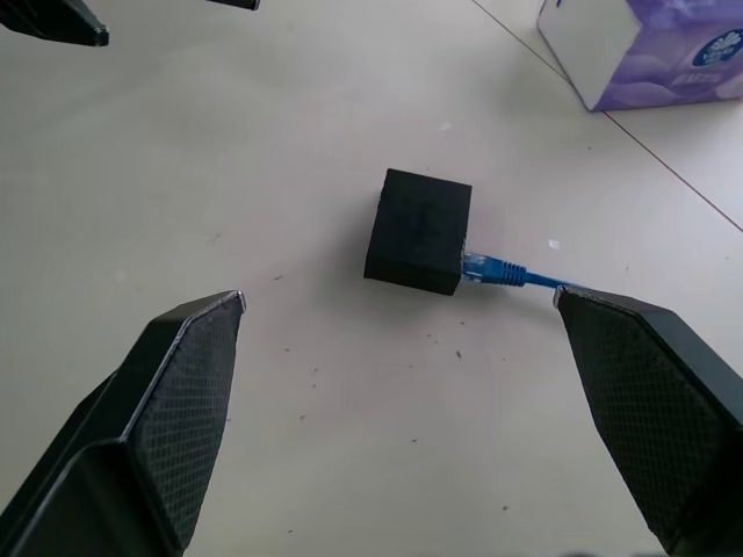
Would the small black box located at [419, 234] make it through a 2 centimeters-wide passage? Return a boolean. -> false
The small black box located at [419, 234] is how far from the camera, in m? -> Roughly 0.21 meters from the viewpoint.
